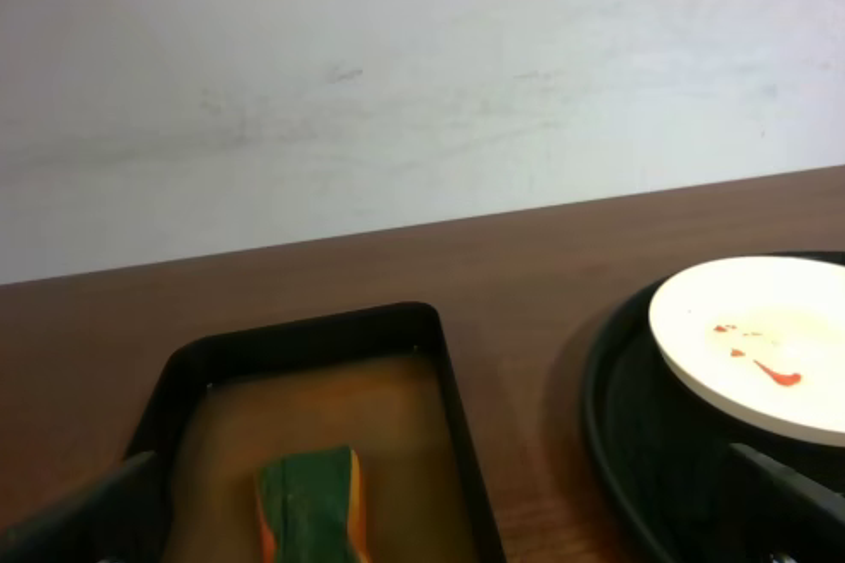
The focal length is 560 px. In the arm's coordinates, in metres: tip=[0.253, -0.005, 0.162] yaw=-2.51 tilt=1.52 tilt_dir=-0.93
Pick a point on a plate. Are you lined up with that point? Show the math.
Plate: pixel (815, 349)
Where the gripper would land if it went straight down: below the picture
Gap right in the picture ≈ 0.227 m
Gap up in the picture ≈ 0.231 m
Picture right, in the arm's axes = (cos(yaw), sin(yaw)) = (cos(-2.51), sin(-2.51)) = (-0.807, -0.590)
Picture up, in the arm's axes = (-sin(yaw), cos(yaw)) = (0.590, -0.807)
Move = gap right · picture right + gap up · picture up = 0.227 · (-0.807, -0.590) + 0.231 · (0.590, -0.807) = (-0.047, -0.320) m
Goal = tip + move = (0.253, -0.005) + (-0.047, -0.320) = (0.206, -0.325) m
Distance to move = √((-0.047)² + (-0.320)²) = 0.323 m
Lined up (within 0.02 m)? 0.323 ≥ 0.02, so no
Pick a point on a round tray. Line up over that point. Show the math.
Round tray: pixel (659, 437)
Where the gripper would land if it went straight down: below the picture
Gap right in the picture ≈ 0.105 m
Gap up in the picture ≈ 0.169 m
Picture right, in the arm's axes = (cos(yaw), sin(yaw)) = (cos(-2.51), sin(-2.51)) = (-0.807, -0.590)
Picture up, in the arm's axes = (-sin(yaw), cos(yaw)) = (0.590, -0.807)
Move = gap right · picture right + gap up · picture up = 0.105 · (-0.807, -0.590) + 0.169 · (0.590, -0.807) = (0.015, -0.198) m
Goal = tip + move = (0.253, -0.005) + (0.015, -0.198) = (0.268, -0.203) m
Distance to move = √(0.015² + (-0.198)²) = 0.199 m
Lined up before moving (within 0.02 m)? 0.199 ≥ 0.02, so no
